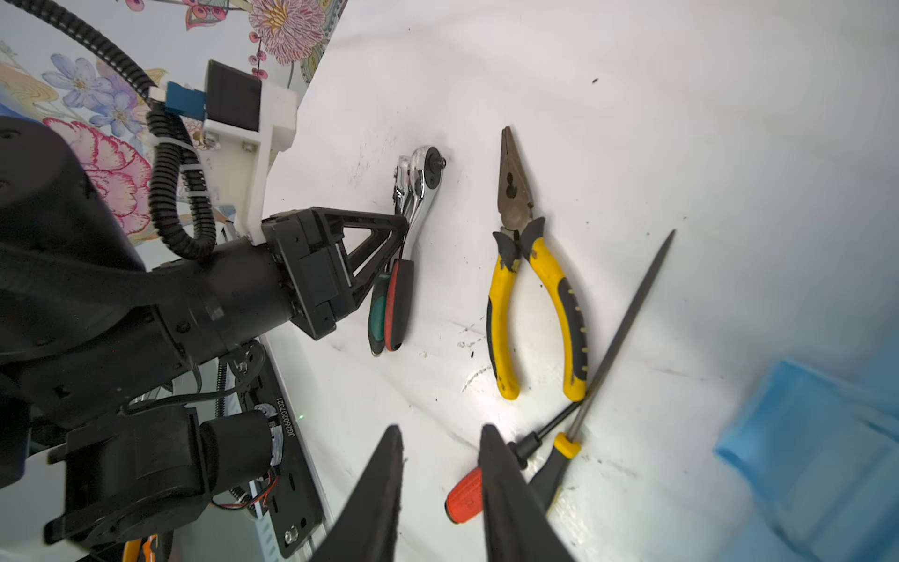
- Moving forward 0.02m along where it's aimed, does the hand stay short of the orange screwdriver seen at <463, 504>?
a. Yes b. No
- a. Yes
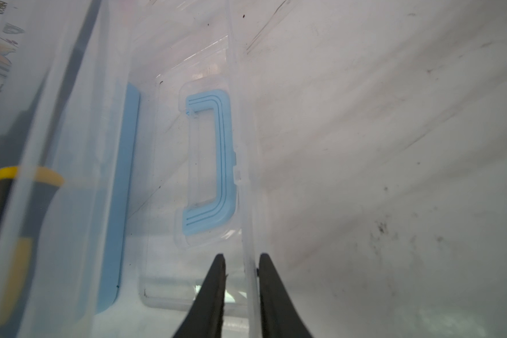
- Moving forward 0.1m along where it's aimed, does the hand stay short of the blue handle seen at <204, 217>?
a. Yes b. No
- b. No
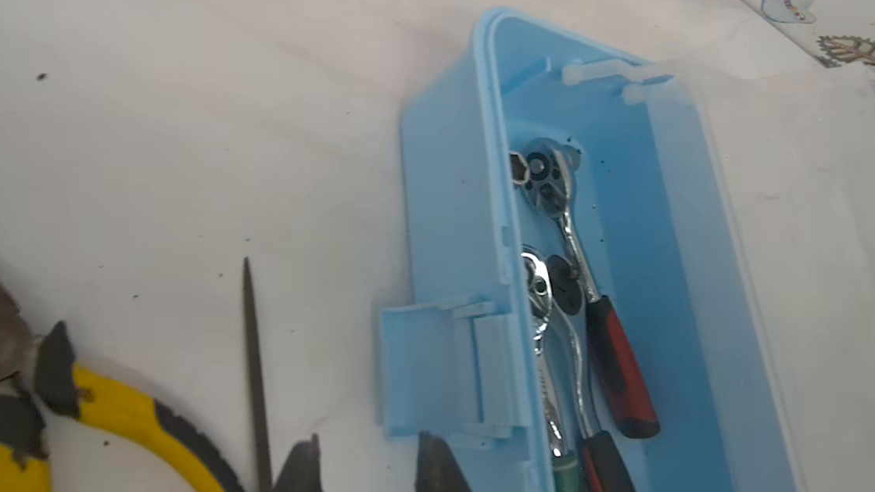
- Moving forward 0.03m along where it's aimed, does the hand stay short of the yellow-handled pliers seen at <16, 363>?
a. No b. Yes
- b. Yes
